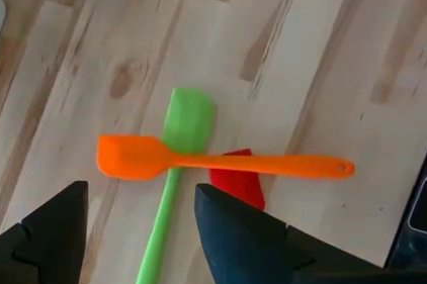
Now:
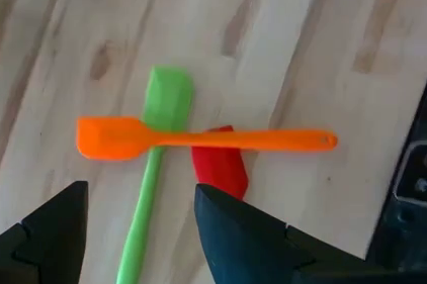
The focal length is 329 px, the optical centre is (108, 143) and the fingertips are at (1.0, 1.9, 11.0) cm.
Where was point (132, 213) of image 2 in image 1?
[148, 232]
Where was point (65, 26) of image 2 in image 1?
[86, 43]
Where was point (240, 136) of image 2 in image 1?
[258, 161]
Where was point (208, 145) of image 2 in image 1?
[227, 168]
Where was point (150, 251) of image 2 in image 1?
[166, 269]
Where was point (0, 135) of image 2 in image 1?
[19, 148]
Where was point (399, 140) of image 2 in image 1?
[414, 172]
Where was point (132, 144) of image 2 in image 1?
[152, 164]
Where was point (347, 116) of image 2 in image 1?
[363, 145]
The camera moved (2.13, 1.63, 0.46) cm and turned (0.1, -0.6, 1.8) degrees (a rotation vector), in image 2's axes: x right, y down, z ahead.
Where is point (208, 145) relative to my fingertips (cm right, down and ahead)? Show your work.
In image 1: (227, 168)
Lens distortion: small
Without the rotation = (227, 168) rotated by (-0.1, 0.6, -1.8) degrees = (232, 165)
Shift in x = 232 - 208 = 24 px
Pixels from centre = 232 - 108 = 124 px
Depth = (focal length * move right - pixels from centre * move ahead) / shift = (329 * 2.13 - 124 * 0.46) / 24 = (700.77 - 57.04) / 24 = 643.73 / 24 = 26.8 cm
Right of the camera = (x - centre x) * depth / focal length = (208 - 108) * 26.8 / 329 = 8.1 cm
Down from the camera = (y - centre y) * depth / focal length = (145 - 143) * 26.8 / 329 = 0.2 cm
Offset = (right, down, depth) - fingertips = (8.1, 0.2, 26.8) - (1.0, 1.9, 11.0) = (7.1, -1.7, 15.8) cm
Between the fingers? no
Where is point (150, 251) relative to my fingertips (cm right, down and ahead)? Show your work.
In image 1: (166, 269)
Lens distortion: small
Without the rotation = (166, 269) rotated by (-0.1, 0.6, -1.8) degrees = (174, 268)
Shift in x = 174 - 150 = 24 px
Pixels from centre = 174 - 108 = 66 px
Depth = (focal length * move right - pixels from centre * move ahead) / shift = (329 * 2.13 - 66 * 0.46) / 24 = (700.77 - 30.36) / 24 = 670.41 / 24 = 27.9 cm
Right of the camera = (x - centre x) * depth / focal length = (150 - 108) * 27.9 / 329 = 3.6 cm
Down from the camera = (y - centre y) * depth / focal length = (251 - 143) * 27.9 / 329 = 9.2 cm
Offset = (right, down, depth) - fingertips = (3.6, 9.2, 27.9) - (1.0, 1.9, 11.0) = (2.6, 7.3, 16.9) cm
Between the fingers? no
